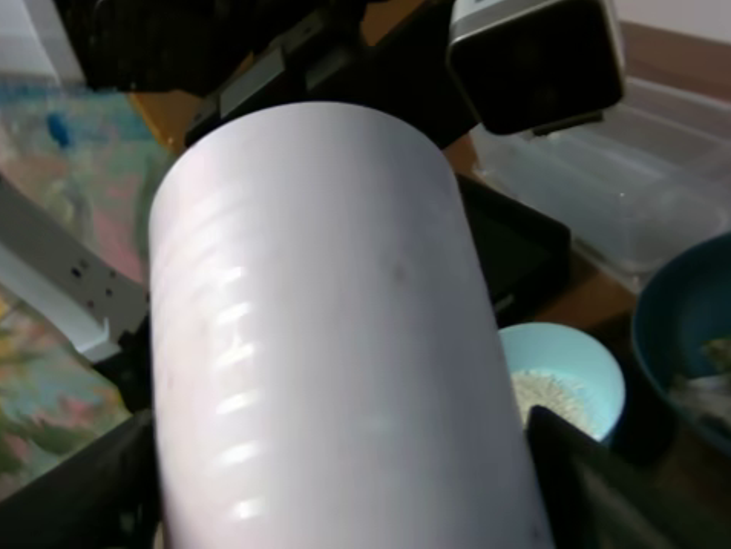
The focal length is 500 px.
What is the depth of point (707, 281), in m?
0.374
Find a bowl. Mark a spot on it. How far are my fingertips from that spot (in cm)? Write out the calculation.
Where the fingertips would meet: at (333, 453), depth ≈ 9.5 cm
Bowl: at (547, 348), depth ≈ 38.6 cm
Ahead = object depth - fingertip depth = 38.6 - 9.5 = 29.1 cm
Right of the fingertips ≈ 16.7 cm
Down from the fingertips ≈ 2.6 cm
Straight-line distance = √(ahead² + right² + down²) = √(29.1² + 16.7² + 2.6²) = 33.7 cm
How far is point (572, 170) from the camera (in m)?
0.431
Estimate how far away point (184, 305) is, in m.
0.086
